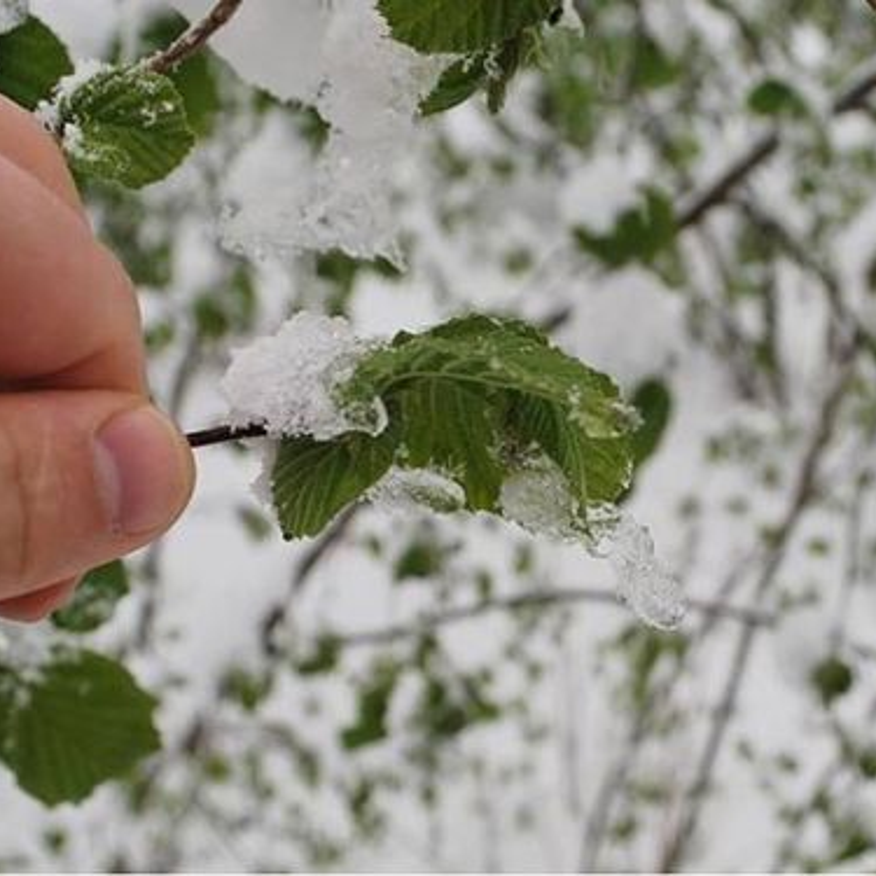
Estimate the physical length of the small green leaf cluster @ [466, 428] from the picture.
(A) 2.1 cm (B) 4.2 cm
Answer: B
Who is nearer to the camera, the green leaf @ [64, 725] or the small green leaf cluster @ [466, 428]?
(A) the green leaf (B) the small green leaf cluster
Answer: B
